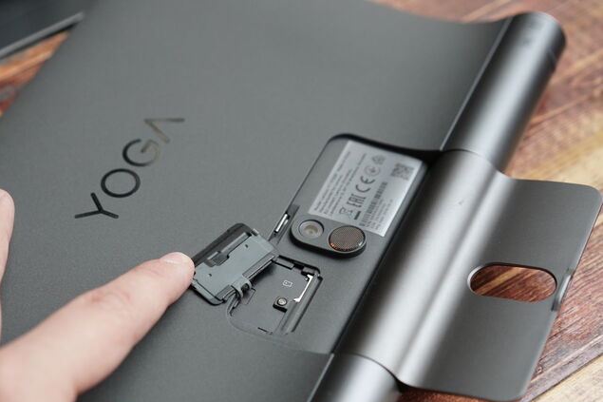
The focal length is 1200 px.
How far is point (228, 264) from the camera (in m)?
0.379
